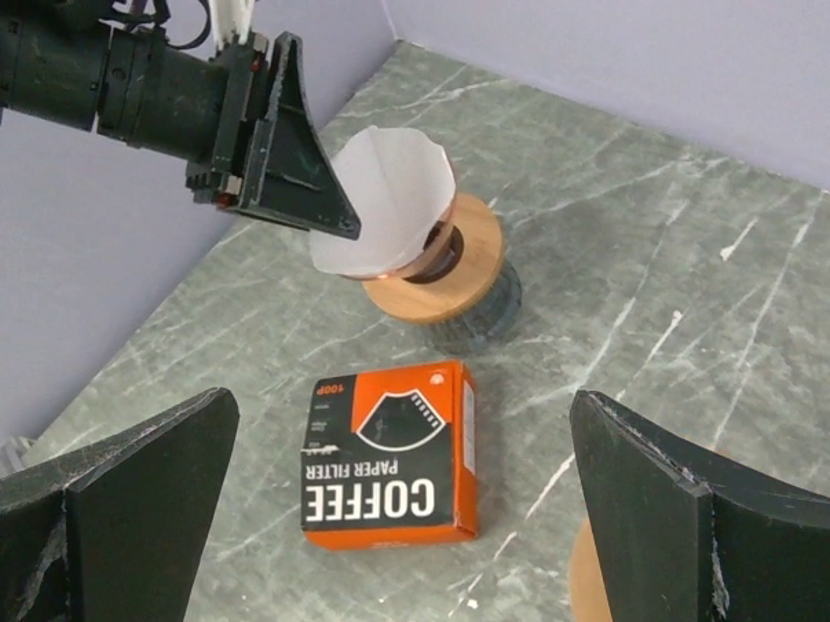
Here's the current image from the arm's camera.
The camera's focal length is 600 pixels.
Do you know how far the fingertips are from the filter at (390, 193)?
28.8 centimetres.

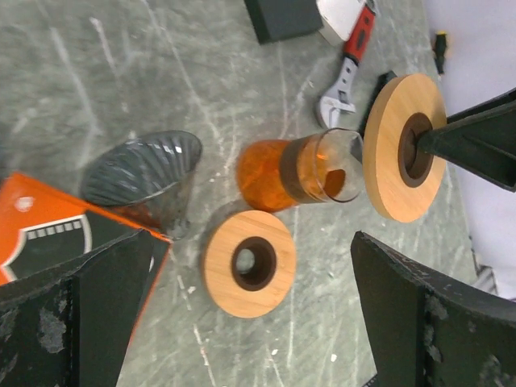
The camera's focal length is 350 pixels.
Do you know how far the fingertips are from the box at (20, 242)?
19.5 centimetres.

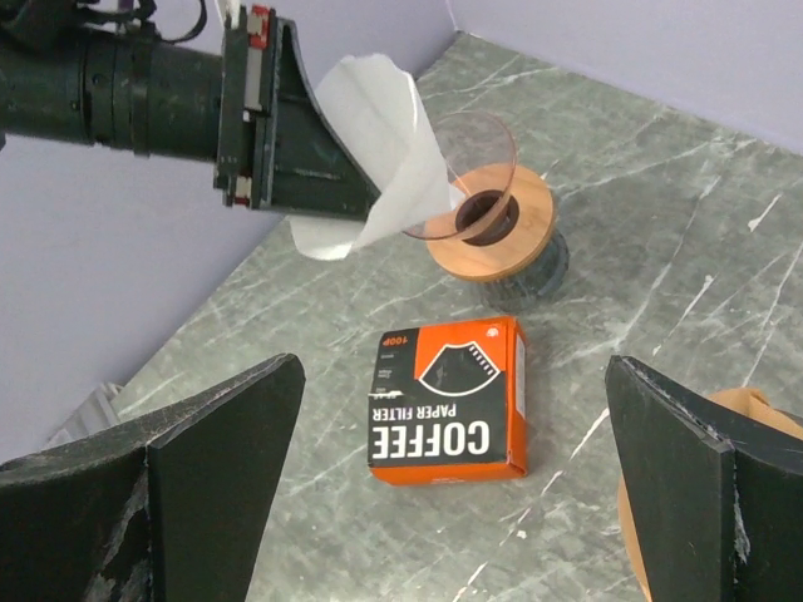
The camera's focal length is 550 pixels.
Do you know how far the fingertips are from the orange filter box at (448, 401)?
33.8 centimetres.

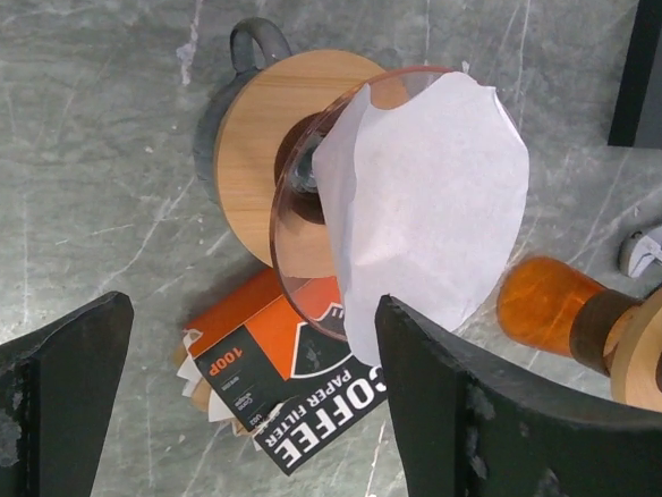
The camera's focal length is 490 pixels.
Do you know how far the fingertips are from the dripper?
11.8 centimetres.

